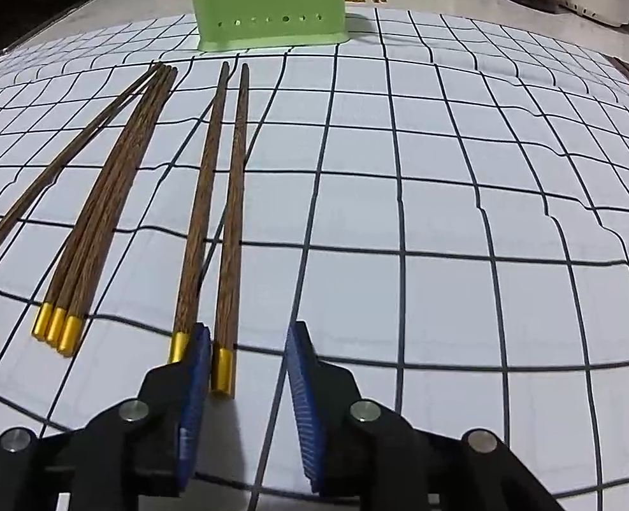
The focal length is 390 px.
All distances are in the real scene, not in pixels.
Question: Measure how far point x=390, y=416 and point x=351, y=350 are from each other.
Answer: 55mm

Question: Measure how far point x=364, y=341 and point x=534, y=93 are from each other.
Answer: 253mm

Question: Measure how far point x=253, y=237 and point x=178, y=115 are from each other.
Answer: 124mm

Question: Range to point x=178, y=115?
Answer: 234mm

